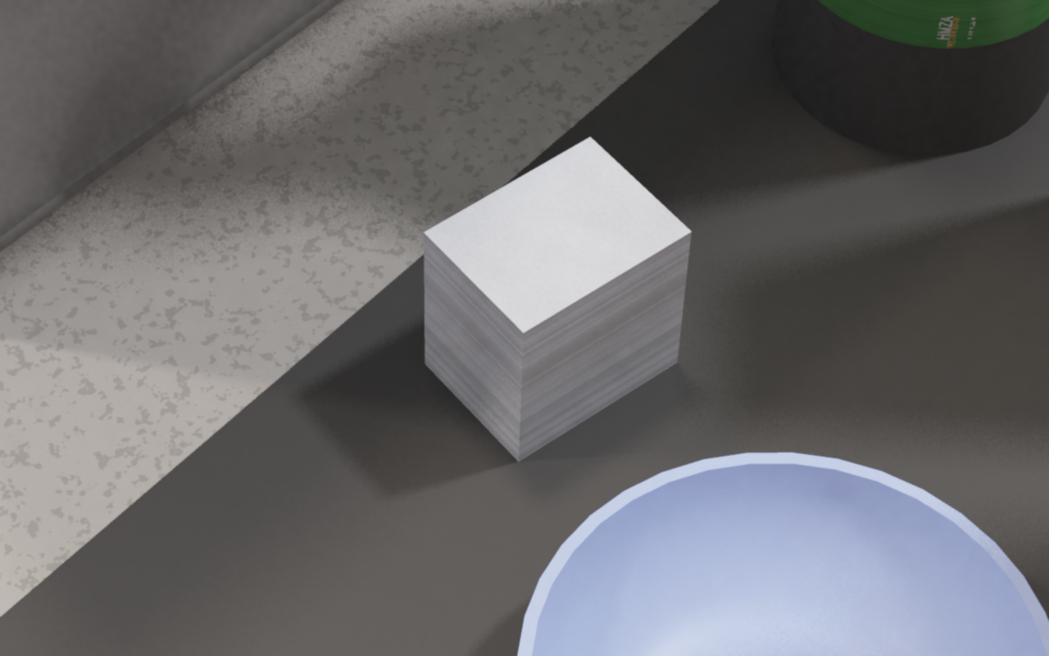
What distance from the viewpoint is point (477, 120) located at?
2.379 ft

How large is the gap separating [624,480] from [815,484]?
2.08 inches

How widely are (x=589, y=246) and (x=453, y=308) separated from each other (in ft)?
0.12

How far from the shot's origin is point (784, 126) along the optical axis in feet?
2.38

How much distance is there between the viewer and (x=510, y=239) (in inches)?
25.02

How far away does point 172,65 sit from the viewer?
2.218 ft

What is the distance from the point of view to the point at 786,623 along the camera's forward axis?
0.62m

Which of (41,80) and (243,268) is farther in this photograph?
(243,268)

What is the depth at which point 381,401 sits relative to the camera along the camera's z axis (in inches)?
26.26

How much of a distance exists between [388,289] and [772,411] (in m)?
0.10

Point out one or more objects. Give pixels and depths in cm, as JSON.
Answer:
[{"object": "block", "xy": [554, 297], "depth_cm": 62.5}]

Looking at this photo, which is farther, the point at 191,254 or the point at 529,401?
the point at 191,254

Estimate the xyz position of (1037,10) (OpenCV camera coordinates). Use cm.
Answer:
(12.9, -8.0, 69.0)

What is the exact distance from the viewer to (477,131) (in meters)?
0.72

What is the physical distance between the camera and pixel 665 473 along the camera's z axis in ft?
2.02

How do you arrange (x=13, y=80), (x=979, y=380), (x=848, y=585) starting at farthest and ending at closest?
(x=979, y=380), (x=848, y=585), (x=13, y=80)

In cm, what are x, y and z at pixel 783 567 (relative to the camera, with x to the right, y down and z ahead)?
(5.9, 5.4, 62.7)

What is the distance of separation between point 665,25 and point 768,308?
0.332 ft
